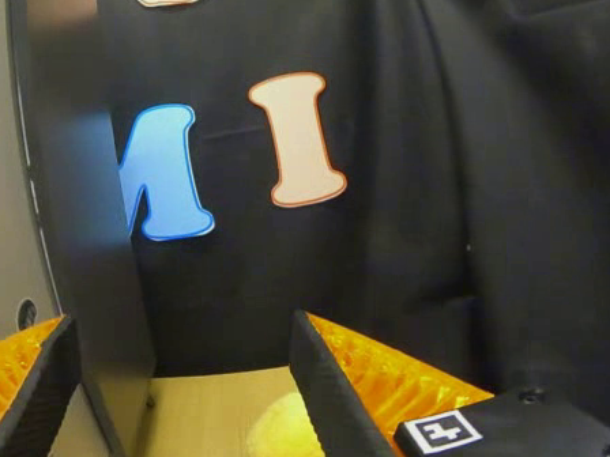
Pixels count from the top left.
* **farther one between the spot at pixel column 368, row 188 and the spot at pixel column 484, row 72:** the spot at pixel column 368, row 188
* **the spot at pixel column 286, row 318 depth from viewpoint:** 95.9 centimeters
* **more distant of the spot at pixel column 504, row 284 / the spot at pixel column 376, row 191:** the spot at pixel column 376, row 191
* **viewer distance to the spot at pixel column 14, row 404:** 8.2 centimeters
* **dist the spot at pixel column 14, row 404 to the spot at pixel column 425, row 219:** 91.8 centimeters
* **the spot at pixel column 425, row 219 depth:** 93.5 centimeters
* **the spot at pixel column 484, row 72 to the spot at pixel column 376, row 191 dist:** 36.5 centimeters
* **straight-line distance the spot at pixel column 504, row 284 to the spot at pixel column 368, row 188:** 38.4 centimeters
